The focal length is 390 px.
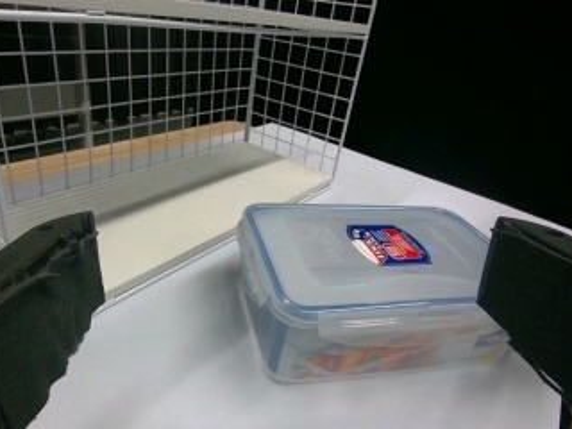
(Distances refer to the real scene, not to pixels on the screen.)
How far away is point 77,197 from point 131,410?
234 millimetres

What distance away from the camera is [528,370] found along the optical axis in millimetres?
296

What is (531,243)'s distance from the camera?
8.0 cm

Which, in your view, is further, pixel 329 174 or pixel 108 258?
pixel 329 174

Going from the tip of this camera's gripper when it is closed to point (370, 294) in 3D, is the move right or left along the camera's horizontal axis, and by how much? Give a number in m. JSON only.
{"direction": "right", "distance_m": 0.049}

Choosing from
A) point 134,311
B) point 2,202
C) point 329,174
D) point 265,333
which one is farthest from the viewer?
point 329,174

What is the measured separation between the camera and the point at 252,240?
0.263 metres

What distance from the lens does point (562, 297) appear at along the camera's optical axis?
74 millimetres

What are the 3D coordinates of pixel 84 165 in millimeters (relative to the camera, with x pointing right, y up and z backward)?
(-239, 59, -442)

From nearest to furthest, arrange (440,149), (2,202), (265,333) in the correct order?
1. (2,202)
2. (265,333)
3. (440,149)

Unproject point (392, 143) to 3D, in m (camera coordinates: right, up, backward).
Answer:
(0.210, 0.141, -0.793)

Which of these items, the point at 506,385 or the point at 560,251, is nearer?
the point at 560,251

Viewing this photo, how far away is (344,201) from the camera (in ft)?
1.639

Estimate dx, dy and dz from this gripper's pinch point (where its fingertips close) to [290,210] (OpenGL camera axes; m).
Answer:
(0.003, 0.011, -0.192)

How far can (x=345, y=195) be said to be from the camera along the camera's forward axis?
0.515 meters

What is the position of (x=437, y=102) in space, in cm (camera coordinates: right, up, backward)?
(27.3, 20.4, -73.0)

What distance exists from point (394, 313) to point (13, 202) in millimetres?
339

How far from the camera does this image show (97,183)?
39.9cm

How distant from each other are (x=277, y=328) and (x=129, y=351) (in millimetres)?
101

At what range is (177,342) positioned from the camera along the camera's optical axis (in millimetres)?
257

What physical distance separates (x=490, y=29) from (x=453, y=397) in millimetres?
623

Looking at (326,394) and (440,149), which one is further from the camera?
(440,149)

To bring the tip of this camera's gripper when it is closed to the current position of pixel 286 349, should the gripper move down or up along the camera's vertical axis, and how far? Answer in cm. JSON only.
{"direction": "down", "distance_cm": 7.1}

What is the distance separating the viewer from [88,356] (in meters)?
0.233

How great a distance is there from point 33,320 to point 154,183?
0.379 metres

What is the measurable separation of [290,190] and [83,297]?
1.293 feet

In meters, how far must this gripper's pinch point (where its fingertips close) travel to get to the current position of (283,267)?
0.129
